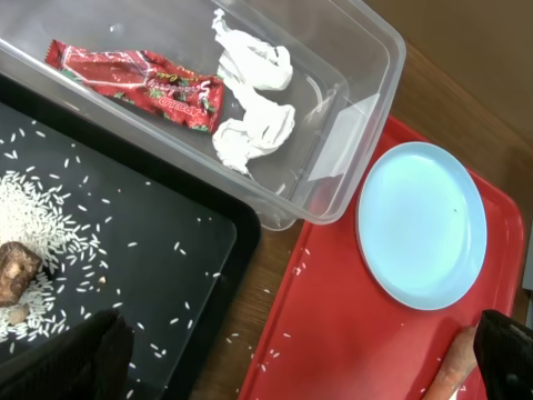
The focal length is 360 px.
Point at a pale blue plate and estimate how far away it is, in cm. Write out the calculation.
Pixel: (420, 207)
Opposite edges: (422, 142), (422, 309)
Size in pixels = 309 − 142 = 167 px
Physical size ≈ 18.7 cm
Distance = focal length × physical size / size in pixels = 360 × 18.7 / 167 = 40.3 cm
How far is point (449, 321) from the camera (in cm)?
41.6
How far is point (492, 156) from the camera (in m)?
0.490
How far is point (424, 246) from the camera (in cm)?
41.4
